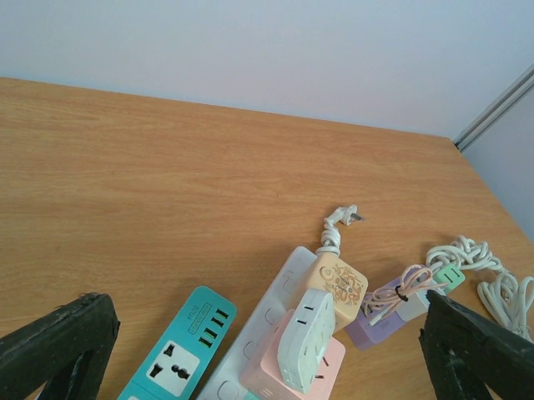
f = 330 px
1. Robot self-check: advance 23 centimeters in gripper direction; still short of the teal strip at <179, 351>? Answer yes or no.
no
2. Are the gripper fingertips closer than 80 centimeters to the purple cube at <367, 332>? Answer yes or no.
yes
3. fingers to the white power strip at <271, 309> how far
25.7 centimeters
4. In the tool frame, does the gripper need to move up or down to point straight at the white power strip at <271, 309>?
down
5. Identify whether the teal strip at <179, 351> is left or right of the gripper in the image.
left
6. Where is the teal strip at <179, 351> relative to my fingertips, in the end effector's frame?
left by 7.7 centimeters, down by 17.4 centimeters, forward by 12.5 centimeters
